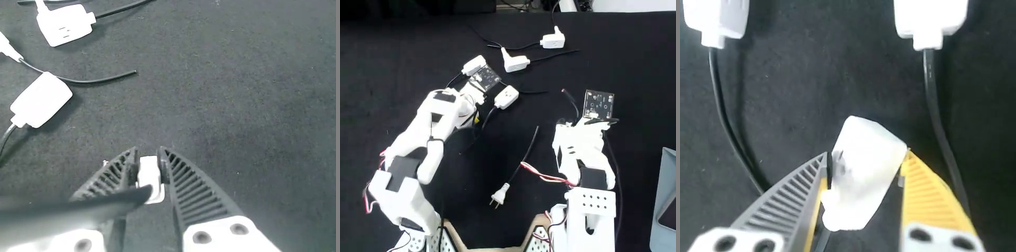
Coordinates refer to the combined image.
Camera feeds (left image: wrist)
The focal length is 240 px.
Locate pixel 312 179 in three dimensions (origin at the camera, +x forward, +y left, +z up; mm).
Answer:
(193, -119, -45)

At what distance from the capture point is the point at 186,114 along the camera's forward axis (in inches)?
8.73

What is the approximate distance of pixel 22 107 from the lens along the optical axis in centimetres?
21.4

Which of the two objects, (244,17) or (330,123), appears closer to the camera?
(330,123)

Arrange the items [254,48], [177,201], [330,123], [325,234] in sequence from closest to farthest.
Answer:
[177,201]
[325,234]
[330,123]
[254,48]

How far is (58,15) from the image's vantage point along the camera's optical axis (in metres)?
0.243

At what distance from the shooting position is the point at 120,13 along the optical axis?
275mm

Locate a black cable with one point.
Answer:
[68, 210]

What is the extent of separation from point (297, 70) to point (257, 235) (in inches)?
7.96

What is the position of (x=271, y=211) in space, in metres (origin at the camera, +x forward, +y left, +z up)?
(0.186, -0.083, -0.069)

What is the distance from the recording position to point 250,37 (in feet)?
0.817

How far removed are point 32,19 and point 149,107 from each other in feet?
0.603

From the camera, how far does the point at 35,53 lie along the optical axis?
0.261 m

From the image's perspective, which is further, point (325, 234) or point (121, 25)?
point (121, 25)

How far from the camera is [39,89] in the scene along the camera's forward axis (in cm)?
22.0

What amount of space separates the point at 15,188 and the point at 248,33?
10.56 inches

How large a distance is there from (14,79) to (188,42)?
0.610ft

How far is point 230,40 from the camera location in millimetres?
249
